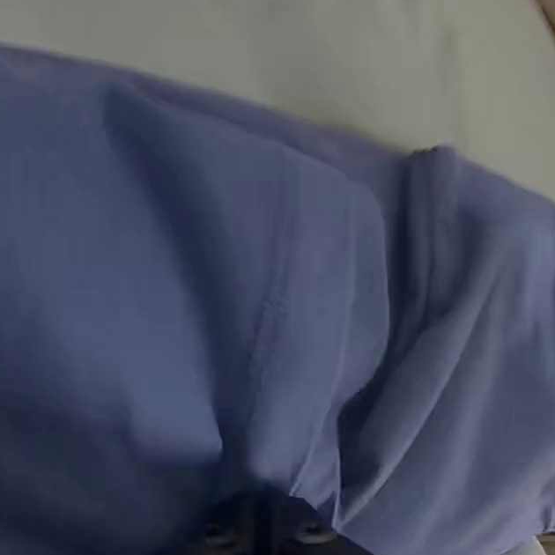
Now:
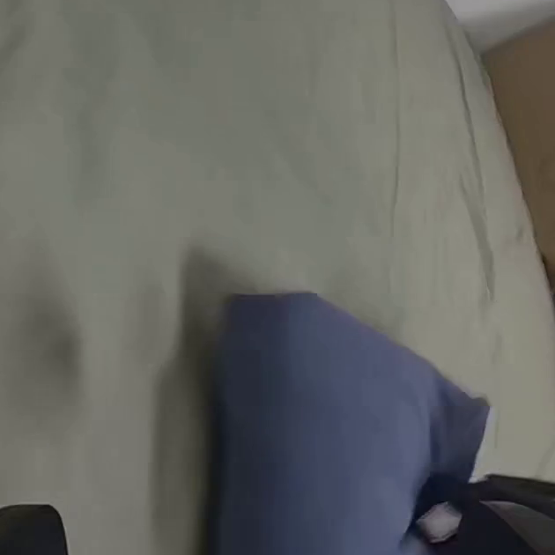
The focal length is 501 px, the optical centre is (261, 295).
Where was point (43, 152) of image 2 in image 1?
out of view
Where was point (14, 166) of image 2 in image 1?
out of view
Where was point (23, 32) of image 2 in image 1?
out of view
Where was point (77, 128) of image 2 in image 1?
out of view
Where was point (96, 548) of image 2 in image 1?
out of view
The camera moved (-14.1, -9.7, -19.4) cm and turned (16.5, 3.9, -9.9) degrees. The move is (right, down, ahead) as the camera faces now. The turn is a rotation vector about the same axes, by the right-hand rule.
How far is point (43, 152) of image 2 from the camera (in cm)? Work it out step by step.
Same point in image 1: out of view, so can't triangulate
Depth by eye ≈ 16.0 cm
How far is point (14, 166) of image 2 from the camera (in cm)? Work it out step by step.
Same point in image 1: out of view, so can't triangulate
Depth by eye ≈ 15.0 cm
